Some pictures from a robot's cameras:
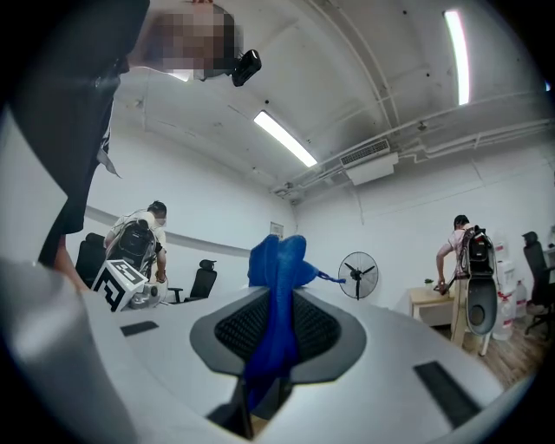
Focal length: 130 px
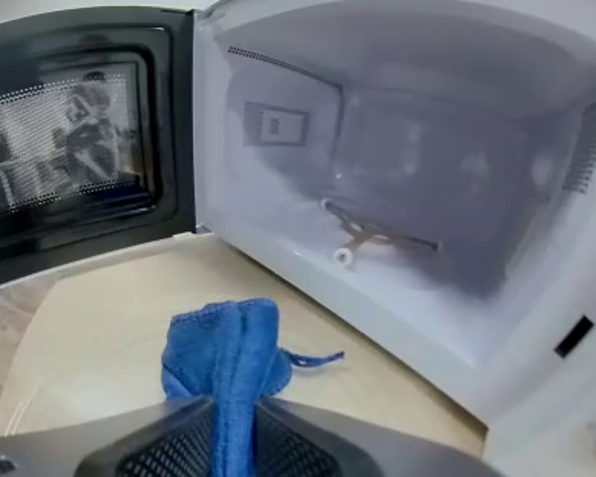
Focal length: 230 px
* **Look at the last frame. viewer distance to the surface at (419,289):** 0.20 metres
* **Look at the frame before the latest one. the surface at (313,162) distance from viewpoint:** 2.05 metres
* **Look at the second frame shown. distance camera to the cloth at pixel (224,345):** 0.10 metres
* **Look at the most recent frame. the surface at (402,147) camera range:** 0.36 metres
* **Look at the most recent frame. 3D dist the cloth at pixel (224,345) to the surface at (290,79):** 0.33 metres
